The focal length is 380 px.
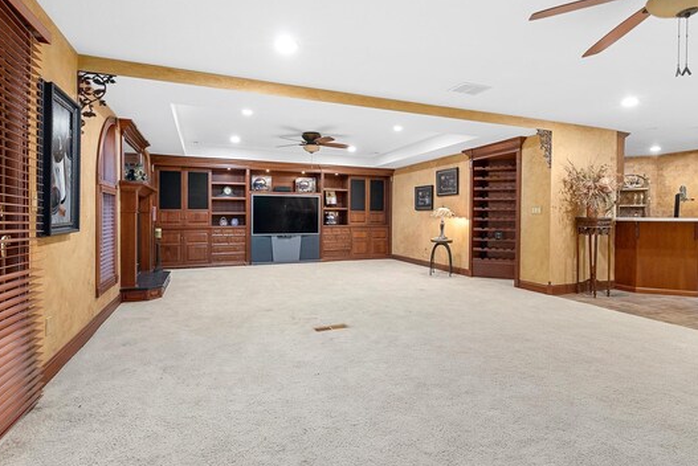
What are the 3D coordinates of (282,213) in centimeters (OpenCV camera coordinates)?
(-153, -45, 880)

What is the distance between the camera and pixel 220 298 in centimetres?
518

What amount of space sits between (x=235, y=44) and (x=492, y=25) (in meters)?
1.99

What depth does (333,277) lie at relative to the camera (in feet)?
23.0

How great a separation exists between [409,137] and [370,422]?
5.89 m

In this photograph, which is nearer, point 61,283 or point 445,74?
point 61,283

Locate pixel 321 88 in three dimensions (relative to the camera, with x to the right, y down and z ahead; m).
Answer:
(-0.31, -1.59, 4.15)

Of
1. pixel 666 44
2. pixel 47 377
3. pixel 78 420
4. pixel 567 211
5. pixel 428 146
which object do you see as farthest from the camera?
pixel 428 146

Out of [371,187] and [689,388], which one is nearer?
[689,388]

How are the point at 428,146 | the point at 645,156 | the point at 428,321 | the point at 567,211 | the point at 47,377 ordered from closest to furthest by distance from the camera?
the point at 47,377
the point at 428,321
the point at 567,211
the point at 428,146
the point at 645,156

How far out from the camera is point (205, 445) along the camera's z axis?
6.17ft

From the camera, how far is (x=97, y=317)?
12.4 ft

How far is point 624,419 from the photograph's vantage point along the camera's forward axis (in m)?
2.18

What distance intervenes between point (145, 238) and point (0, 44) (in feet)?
17.0

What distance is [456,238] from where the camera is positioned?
778cm

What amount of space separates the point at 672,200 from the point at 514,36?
26.2 feet

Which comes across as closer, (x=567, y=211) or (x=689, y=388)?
(x=689, y=388)

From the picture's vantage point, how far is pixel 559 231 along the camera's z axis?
568 cm

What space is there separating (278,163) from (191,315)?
5.06m

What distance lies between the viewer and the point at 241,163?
331 inches

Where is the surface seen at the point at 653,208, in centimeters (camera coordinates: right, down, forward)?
(689, -57, 879)

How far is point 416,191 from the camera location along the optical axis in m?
9.07

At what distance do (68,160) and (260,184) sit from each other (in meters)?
6.02
